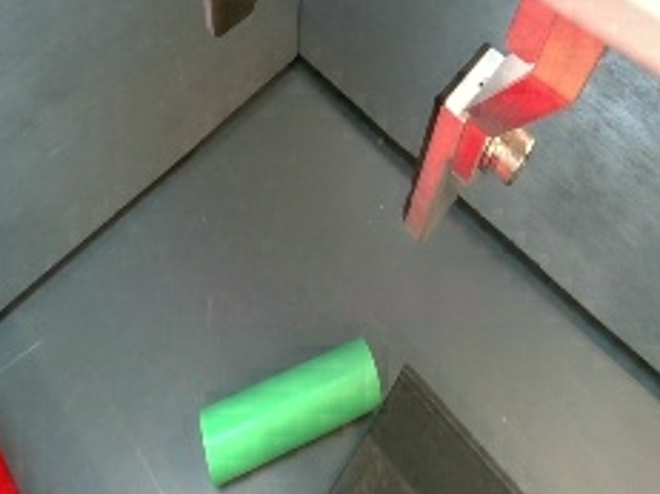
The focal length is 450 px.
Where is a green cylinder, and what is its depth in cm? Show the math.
Position in the image: (290, 412)
Opposite edges: (204, 451), (376, 367)
Size in the image = √((376 − 204)² + (451 − 367)²) = 191 px
Real size ≈ 10.0 cm
Depth = focal length × real size ÷ size in the image = 450 × 10.0 ÷ 191 = 23.6 cm
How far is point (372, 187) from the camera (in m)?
0.351
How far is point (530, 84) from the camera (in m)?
0.099
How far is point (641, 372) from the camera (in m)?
0.285
